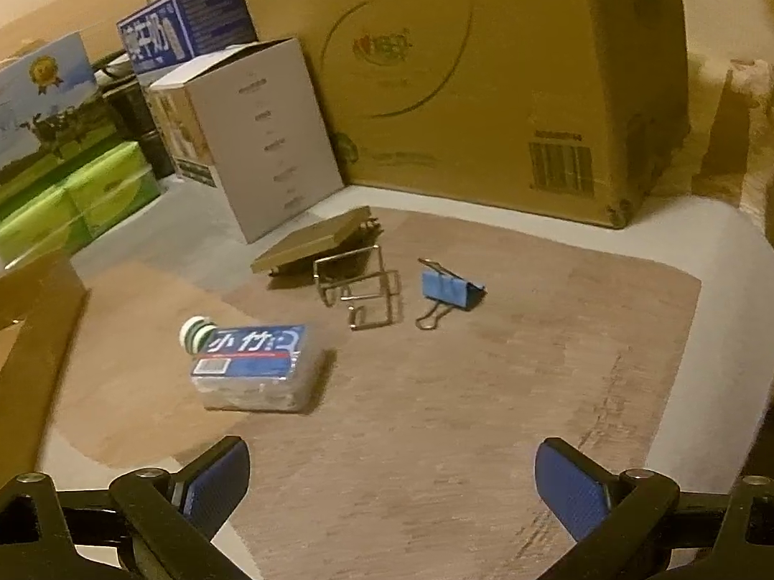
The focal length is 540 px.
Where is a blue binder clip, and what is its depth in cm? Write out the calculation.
Position in the image: (451, 291)
Edges: (422, 294), (482, 298)
Apparent span = √((482 - 422)² + (298 - 294)²) = 60 px
Physical span ≈ 4.4 cm
Distance = focal length × physical span / apparent span = 540 × 4.4 / 60 = 39.6 cm
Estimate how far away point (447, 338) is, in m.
0.361
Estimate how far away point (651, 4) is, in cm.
37.4
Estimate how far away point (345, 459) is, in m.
0.302
